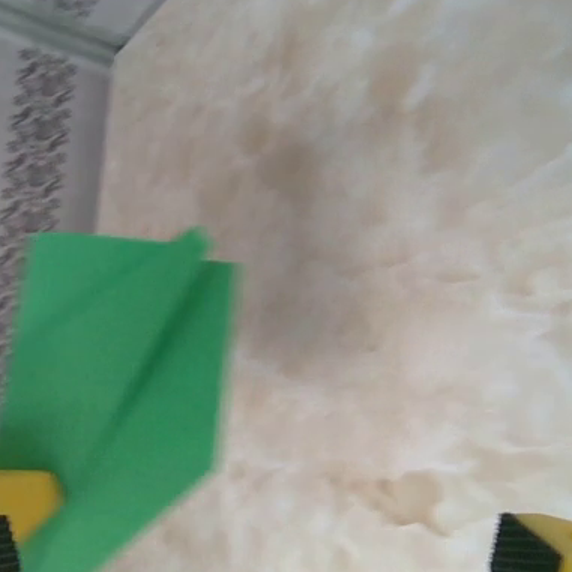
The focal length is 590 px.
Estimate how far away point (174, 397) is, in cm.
25.8
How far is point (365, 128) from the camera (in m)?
0.331
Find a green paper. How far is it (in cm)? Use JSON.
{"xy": [120, 343], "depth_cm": 25.2}
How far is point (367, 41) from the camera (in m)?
0.338
